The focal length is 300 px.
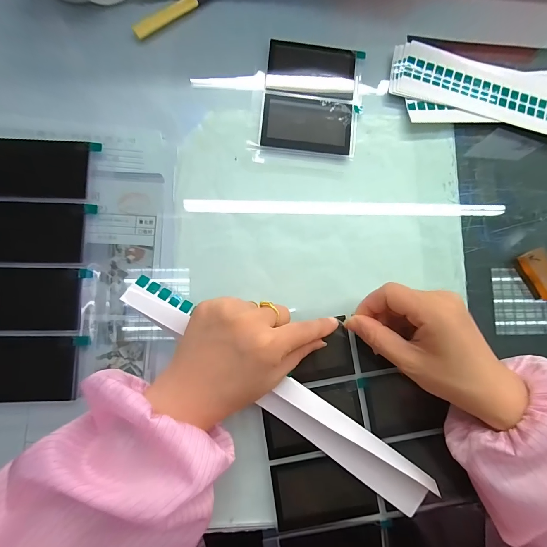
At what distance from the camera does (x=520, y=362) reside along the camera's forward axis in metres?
0.233

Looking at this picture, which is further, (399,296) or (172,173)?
(172,173)

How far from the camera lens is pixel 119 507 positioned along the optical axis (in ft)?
0.535

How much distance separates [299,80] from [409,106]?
0.111 metres

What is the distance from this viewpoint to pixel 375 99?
0.973ft

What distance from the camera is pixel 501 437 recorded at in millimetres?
192

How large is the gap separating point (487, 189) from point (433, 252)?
0.084 m

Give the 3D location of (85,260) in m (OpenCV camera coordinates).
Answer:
(-0.162, -0.011, 0.262)

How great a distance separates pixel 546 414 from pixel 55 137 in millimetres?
443

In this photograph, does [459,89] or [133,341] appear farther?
[459,89]

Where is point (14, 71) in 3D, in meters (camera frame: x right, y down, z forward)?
(-0.269, -0.210, 0.326)

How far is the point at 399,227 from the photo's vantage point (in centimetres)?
28.2

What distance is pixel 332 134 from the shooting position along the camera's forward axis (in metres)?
0.288

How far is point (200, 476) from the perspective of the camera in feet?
0.562

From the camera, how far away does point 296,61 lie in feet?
0.985

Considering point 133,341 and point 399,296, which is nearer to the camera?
point 399,296

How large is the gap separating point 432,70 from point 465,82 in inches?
1.40

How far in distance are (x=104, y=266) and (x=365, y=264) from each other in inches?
9.21

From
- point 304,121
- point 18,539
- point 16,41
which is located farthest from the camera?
point 16,41

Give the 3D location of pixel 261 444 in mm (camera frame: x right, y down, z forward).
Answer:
(-9, 144, 243)

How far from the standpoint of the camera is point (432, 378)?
201mm

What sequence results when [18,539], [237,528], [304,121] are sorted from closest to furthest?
[18,539]
[237,528]
[304,121]

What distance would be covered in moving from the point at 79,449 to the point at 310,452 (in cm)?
17.2
